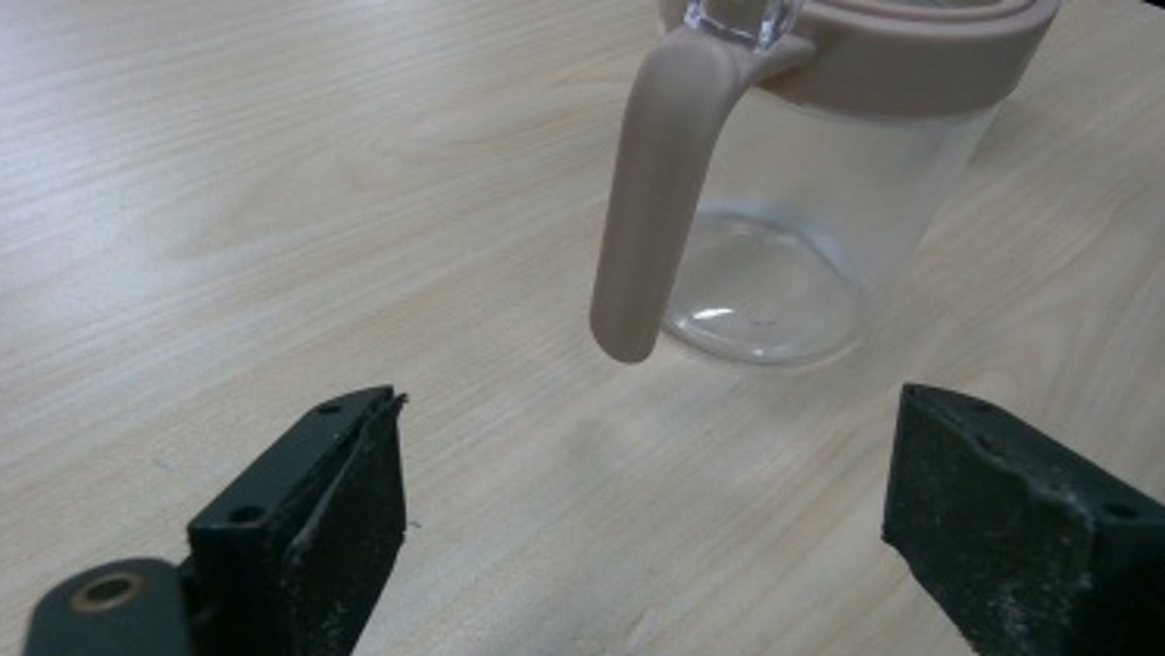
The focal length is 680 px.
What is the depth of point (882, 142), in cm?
13.8
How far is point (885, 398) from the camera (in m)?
0.18
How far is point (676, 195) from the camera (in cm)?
12.4
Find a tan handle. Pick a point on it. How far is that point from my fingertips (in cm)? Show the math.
Where the fingertips would meet: pixel (655, 413), depth ≈ 11.2 cm
Tan handle: pixel (698, 73), depth ≈ 11.2 cm
Ahead = object depth - fingertip depth = 11.2 - 11.2 = 0.0 cm
Right of the fingertips ≈ 0.7 cm
Down from the fingertips ≈ -5.7 cm
Straight-line distance = √(ahead² + right² + down²) = √(0.0² + 0.7² + (-5.7)²) = 5.7 cm
